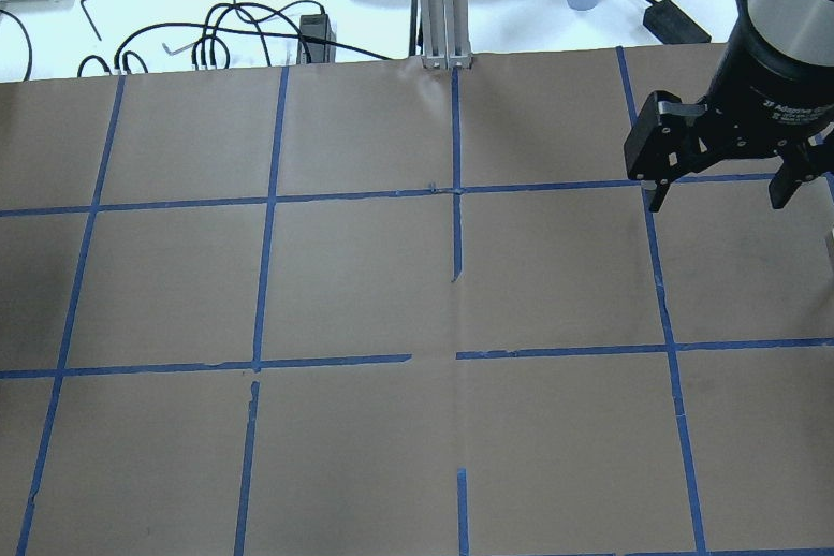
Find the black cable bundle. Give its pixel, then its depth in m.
(306, 24), 1.208 m
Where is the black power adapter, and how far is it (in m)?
(669, 23), 1.147 m
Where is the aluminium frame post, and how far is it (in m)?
(444, 5), 0.970 m
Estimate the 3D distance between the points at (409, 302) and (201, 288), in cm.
26.5
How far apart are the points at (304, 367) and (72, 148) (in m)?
0.49
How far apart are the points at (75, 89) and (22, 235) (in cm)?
25.5
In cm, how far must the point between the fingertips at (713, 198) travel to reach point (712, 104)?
11.9
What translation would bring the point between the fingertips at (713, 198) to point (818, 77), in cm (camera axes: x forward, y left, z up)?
-15.8, 0.1, 2.8
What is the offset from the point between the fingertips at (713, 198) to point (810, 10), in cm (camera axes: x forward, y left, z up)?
-20.1, 2.6, 4.4
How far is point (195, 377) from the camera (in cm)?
89.1
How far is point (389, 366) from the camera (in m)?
0.88
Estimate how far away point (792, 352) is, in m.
0.86
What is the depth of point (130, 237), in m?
0.98
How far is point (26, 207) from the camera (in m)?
1.01
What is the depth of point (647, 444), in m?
0.83
